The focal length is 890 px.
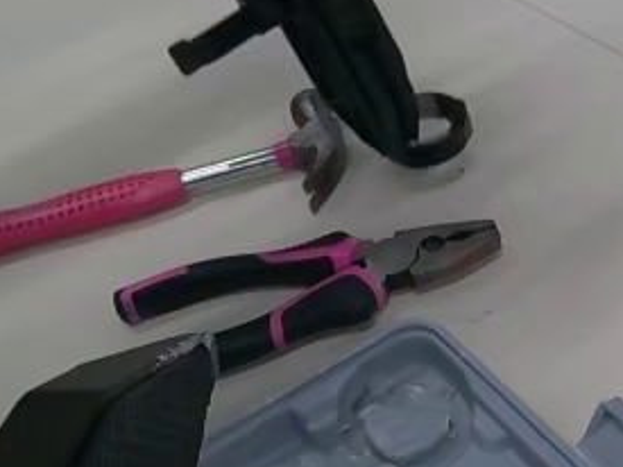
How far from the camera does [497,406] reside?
28.6 cm

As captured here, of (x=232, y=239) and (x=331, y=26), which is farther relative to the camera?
(x=232, y=239)

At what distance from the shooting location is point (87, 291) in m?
0.397

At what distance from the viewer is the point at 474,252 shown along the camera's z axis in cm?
34.7

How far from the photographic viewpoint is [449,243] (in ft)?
1.153

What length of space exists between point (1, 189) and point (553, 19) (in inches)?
12.29

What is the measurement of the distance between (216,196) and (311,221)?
0.054m

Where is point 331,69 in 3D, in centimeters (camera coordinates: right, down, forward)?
(0.8, -6.3, 35.0)

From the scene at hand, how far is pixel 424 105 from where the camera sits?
16.00 inches

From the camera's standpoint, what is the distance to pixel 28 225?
41.7 cm

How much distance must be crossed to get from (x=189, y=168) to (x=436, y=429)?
193 millimetres

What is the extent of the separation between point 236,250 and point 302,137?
2.55 inches

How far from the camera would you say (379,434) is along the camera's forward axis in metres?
0.293

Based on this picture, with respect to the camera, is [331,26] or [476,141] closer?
[331,26]

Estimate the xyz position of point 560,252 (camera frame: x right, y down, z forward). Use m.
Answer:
(0.104, 0.008, 0.364)

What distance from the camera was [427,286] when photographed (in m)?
0.355

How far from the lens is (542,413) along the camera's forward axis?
0.301 m

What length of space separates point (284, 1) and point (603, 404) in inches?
7.15

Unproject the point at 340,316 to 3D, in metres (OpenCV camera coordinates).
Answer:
(0.011, 0.031, 0.335)

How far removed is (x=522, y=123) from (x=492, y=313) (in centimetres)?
13.1
